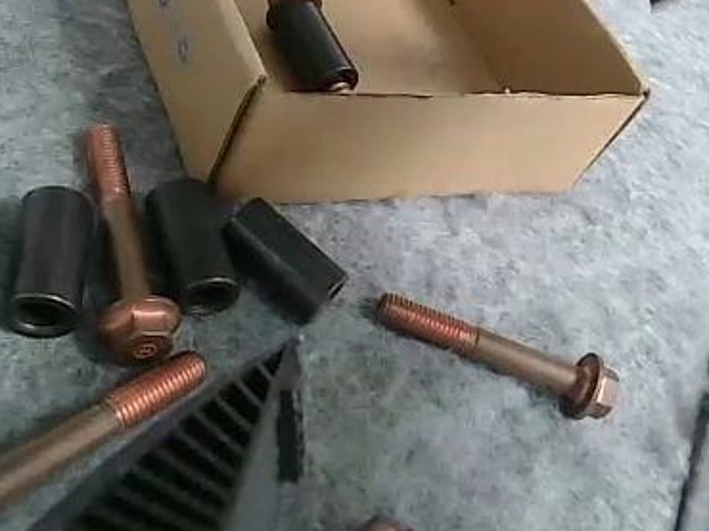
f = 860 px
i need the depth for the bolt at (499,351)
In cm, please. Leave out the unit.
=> 25.5
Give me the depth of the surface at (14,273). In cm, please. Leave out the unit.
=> 20.2
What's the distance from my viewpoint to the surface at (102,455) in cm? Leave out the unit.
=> 19.7
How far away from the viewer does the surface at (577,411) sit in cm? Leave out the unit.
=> 25.6
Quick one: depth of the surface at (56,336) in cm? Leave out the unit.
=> 20.8
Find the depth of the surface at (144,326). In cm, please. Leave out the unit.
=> 20.5
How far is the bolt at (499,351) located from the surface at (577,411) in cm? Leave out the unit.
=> 2.9
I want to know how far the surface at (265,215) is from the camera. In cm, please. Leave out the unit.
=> 24.0
